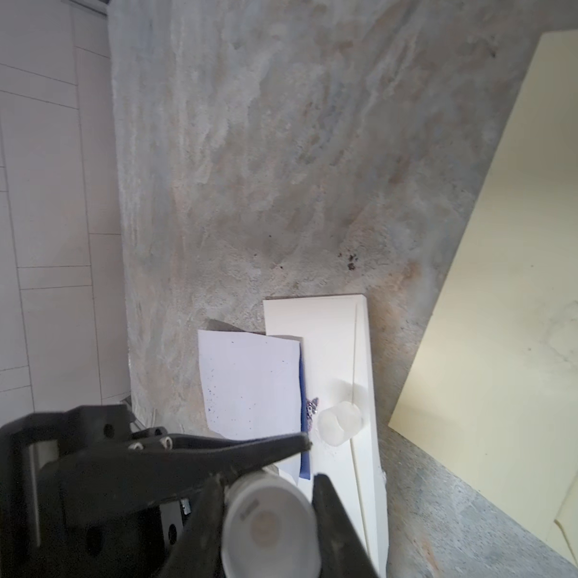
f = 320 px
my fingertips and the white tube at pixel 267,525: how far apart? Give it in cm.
approximately 1.7 centimeters
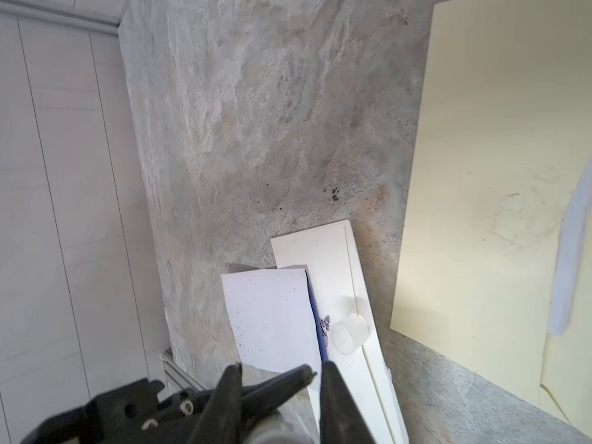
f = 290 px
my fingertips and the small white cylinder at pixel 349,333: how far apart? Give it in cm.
approximately 18.3 centimeters
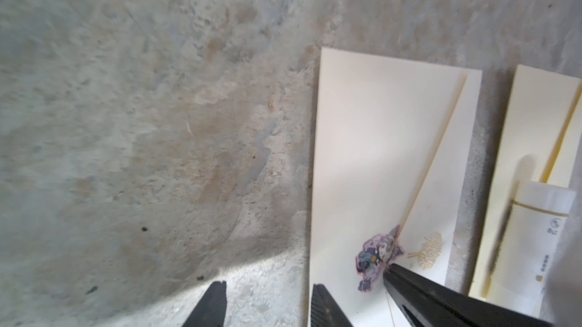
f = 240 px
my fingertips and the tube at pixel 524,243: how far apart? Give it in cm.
approximately 18.5 centimeters
